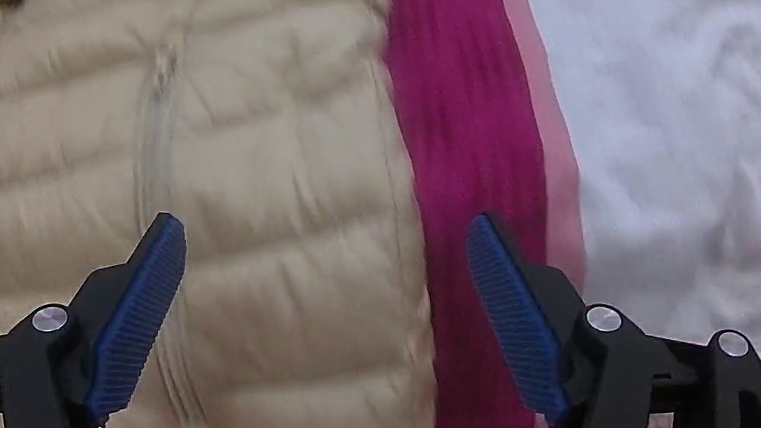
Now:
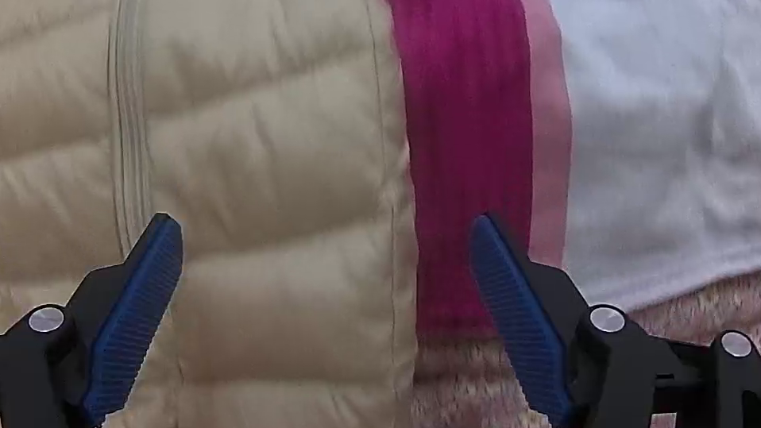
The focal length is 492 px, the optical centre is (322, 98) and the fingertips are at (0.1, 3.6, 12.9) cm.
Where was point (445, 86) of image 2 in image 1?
[464, 234]
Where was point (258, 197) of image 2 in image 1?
[289, 345]
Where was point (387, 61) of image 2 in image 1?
[407, 222]
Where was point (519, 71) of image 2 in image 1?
[537, 216]
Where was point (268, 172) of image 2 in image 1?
[297, 327]
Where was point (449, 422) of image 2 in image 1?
out of view
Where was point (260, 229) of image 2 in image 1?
[291, 371]
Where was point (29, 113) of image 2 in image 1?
[63, 253]
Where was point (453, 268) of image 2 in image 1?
[468, 388]
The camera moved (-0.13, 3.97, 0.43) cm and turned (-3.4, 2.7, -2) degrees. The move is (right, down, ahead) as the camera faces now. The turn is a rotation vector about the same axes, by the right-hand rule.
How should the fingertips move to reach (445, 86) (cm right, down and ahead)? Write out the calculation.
In image 1: (464, 234)
Lens distortion: small
Corrected for the turn = (464, 234) rotated by (3.4, -2.7, 2) degrees = (433, 206)
Shift in y = 206 - 86 = 120 px
Pixels from centre = 206 - 98 = 108 px
Depth = (focal length * move down - pixels from centre * move ahead) / shift = (492 * 3.97 - 108 * 0.43) / 120 = (1953.24 - 46.44) / 120 = 1906.8 / 120 = 15.9 cm
Right of the camera = (x - centre x) * depth / focal length = (445 - 322) * 15.9 / 492 = 4.0 cm
Down from the camera = (y - centre y) * depth / focal length = (86 - 98) * 15.9 / 492 = -0.4 cm
From the fingertips = (right, down, depth) - fingertips = (4.0, -0.4, 15.9) - (0.1, 3.6, 12.9) = (3.9, -4.0, 3.0) cm
Between the fingers? no
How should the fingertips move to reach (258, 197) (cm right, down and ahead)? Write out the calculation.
In image 1: (289, 345)
Lens distortion: too large to triangulate
Estimated depth: about 13.8 cm
Right of the camera = (x - centre x) * depth / focal length = (258 - 322) * 13.8 / 492 = -1.8 cm
Down from the camera = (y - centre y) * depth / focal length = (197 - 98) * 13.8 / 492 = 2.8 cm
From the fingertips = (right, down, depth) - fingertips = (-1.8, 2.8, 13.8) - (0.1, 3.6, 12.9) = (-1.9, -0.8, 0.9) cm
Between the fingers? maybe
